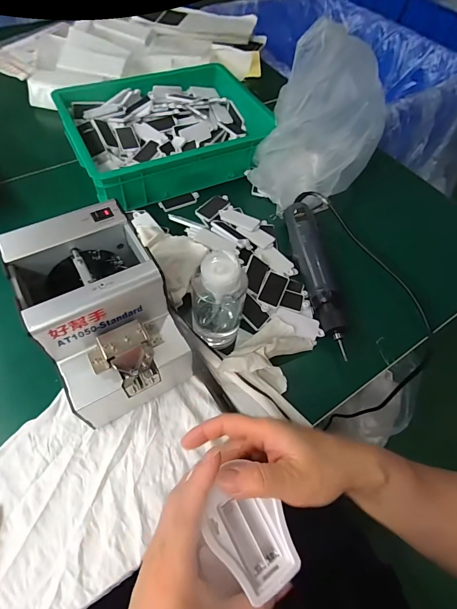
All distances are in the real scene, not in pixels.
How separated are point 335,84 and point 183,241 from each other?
301 millimetres

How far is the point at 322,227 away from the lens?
0.525m

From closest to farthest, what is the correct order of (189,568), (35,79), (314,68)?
(189,568)
(314,68)
(35,79)

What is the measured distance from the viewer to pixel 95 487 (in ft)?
1.126

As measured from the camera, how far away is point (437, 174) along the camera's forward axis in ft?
3.712

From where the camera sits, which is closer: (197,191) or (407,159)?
(197,191)

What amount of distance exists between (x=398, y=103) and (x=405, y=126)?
0.056m

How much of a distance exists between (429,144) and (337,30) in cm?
64.5

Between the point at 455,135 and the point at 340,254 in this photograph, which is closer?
the point at 340,254

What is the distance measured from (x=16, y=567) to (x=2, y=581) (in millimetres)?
13

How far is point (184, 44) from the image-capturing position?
0.788 meters

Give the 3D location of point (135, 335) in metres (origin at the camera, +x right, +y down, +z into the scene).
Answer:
(-0.092, 0.030, 0.327)

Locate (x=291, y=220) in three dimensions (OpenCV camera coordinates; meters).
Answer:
(0.099, -0.133, 0.529)

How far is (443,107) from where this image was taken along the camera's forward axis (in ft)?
2.722

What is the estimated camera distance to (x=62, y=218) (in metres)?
0.346

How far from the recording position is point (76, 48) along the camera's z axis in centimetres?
68.0

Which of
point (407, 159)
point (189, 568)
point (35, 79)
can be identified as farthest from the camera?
point (407, 159)

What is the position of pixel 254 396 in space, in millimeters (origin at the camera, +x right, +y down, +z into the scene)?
(31, 111, 399)

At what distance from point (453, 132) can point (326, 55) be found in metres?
0.749

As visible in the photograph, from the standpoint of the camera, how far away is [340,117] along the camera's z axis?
48.1 cm

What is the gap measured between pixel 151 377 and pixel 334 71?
1.522 feet

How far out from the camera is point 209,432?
0.290m

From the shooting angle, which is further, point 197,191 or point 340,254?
point 197,191
